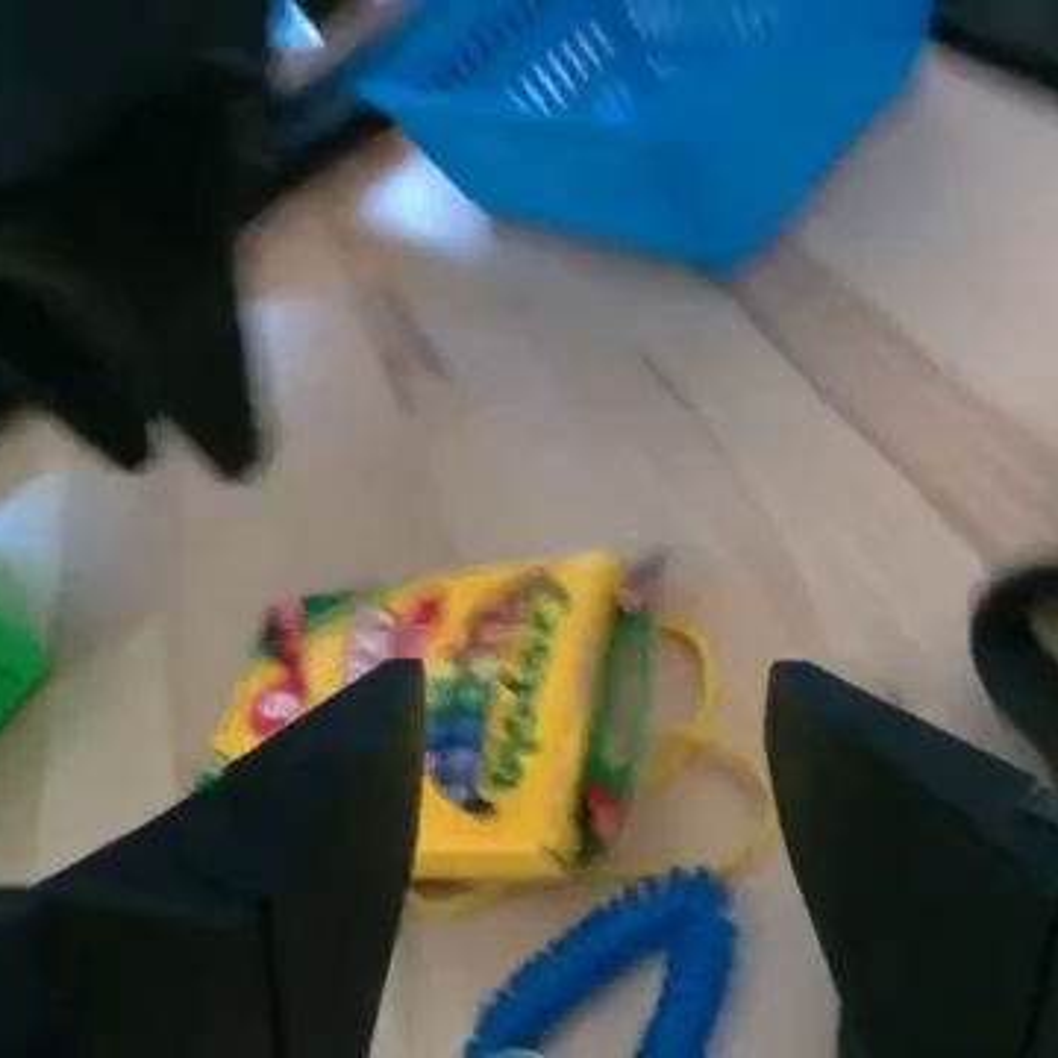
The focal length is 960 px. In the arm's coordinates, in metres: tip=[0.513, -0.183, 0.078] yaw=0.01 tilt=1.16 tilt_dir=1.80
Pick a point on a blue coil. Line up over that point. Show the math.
Blue coil: at (668, 915)
Going straight down, the gripper lands at: (777, 933)
Gap right in the image ~ -0.017 m
Gap up in the image ~ 0.003 m
Image right, in the arm's axes = (cos(yaw), sin(yaw)) = (cos(0.01), sin(0.01)) = (1.000, 0.010)
Image up, in the arm's axes = (-sin(yaw), cos(yaw)) = (-0.010, 1.000)
Move = gap right * image right + gap up * image up = -0.017 * (1.000, 0.010) + 0.003 * (-0.010, 1.000) = (-0.017, 0.003) m
New position = tip + move = (0.513, -0.183) + (-0.017, 0.003) = (0.496, -0.180) m
Distance to move = sqrt((-0.017)**2 + 0.003**2) = 0.017 m
Lined up already (within 0.02 m)? 0.017 < 0.02, so yes
